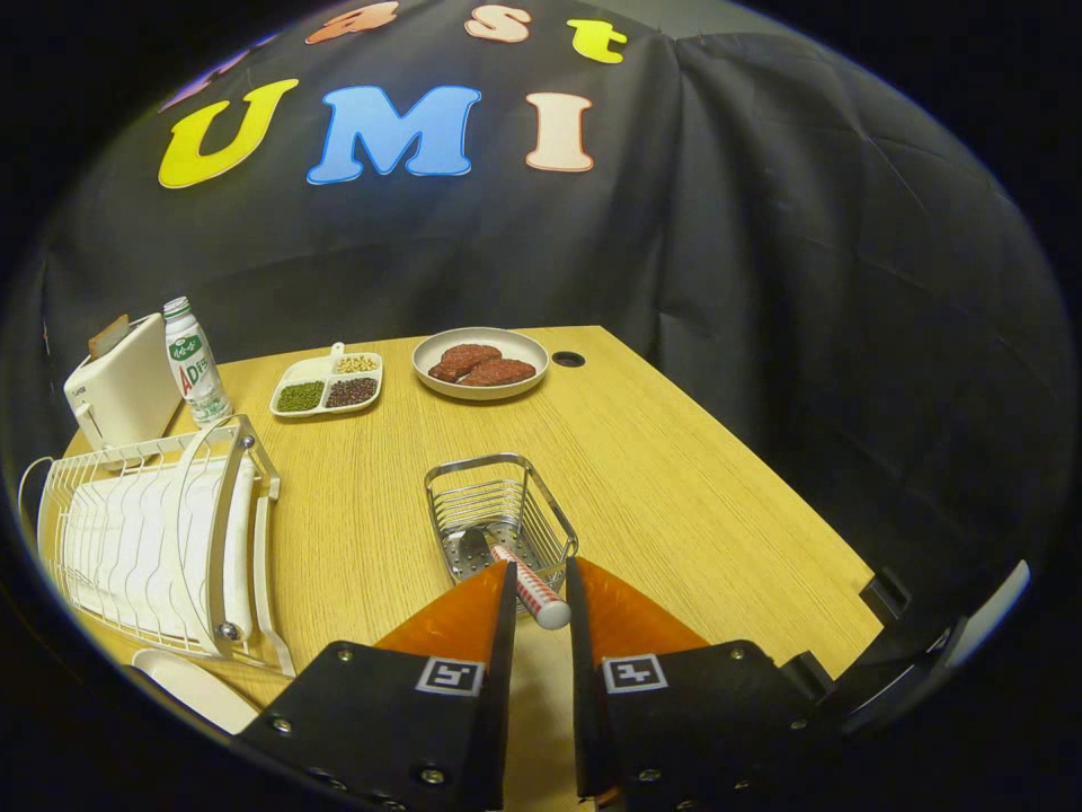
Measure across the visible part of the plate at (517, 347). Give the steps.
True span: about 20.3 cm
Opposite edges: (413, 363), (548, 363)
Apparent span = 548 - 413 = 135 px
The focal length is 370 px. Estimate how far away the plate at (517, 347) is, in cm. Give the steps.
Distance from the camera = focal length * true span / apparent span = 370 * 20.3 / 135 = 55.6 cm
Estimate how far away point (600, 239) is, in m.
0.817
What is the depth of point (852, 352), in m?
0.568
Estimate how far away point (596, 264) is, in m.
0.855
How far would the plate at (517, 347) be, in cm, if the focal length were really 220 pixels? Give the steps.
Distance from the camera = focal length * true span / apparent span = 220 * 20.3 / 135 = 33.1 cm
